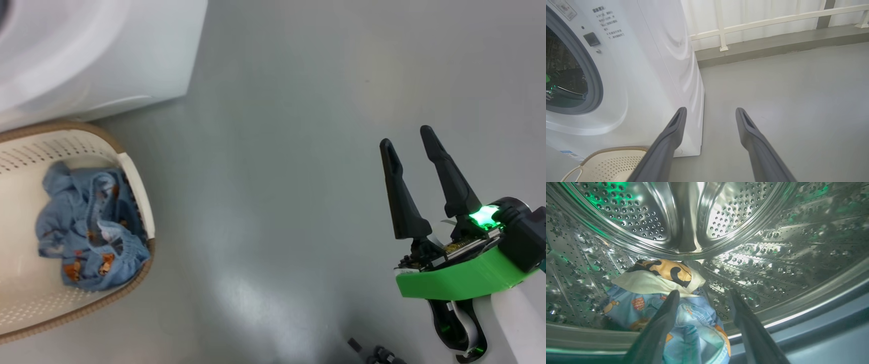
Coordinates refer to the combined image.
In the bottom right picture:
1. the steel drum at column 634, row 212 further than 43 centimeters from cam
No.
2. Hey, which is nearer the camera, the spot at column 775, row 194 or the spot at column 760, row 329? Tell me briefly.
Going with the spot at column 760, row 329.
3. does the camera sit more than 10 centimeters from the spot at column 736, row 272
Yes.
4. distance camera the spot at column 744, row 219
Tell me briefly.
Roughly 32.4 centimeters from the viewpoint.
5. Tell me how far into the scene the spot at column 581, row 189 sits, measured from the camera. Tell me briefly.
It's about 22.0 centimeters away.
